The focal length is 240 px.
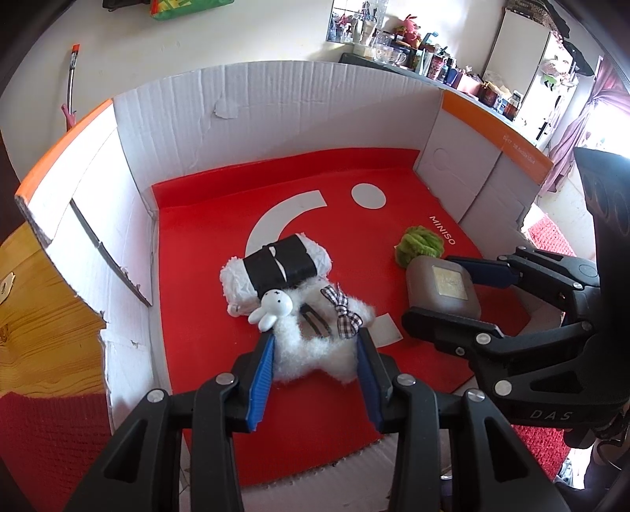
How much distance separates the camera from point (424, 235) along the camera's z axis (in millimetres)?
156

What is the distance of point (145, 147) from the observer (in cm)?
12.0

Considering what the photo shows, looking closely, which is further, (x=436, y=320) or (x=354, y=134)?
(x=354, y=134)

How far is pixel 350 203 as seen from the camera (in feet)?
0.651

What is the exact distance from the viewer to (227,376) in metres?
0.078

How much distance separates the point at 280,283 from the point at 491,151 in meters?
0.200

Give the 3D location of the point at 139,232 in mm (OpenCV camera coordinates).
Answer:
(-123, -29, 134)

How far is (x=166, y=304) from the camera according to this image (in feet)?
0.422

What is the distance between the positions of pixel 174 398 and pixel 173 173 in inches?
6.12

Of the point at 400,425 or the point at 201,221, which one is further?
the point at 201,221

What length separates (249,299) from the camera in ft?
0.395

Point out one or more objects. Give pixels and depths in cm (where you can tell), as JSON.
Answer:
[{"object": "cluttered shelf", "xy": [413, 51]}, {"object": "white cardboard box", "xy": [275, 118], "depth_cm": 15.2}, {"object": "red MINISO sheet", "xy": [204, 299], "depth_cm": 13.4}, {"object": "black band", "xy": [275, 267]}]

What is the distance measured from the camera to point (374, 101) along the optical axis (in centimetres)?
16.3

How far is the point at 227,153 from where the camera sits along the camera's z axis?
15.8cm

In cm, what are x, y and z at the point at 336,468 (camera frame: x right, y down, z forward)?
(1.0, 9.2, 8.6)

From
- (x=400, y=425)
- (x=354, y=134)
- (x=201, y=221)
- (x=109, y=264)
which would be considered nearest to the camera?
(x=400, y=425)

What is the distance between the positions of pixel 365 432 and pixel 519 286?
142mm

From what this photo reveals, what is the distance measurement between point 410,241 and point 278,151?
0.123 m
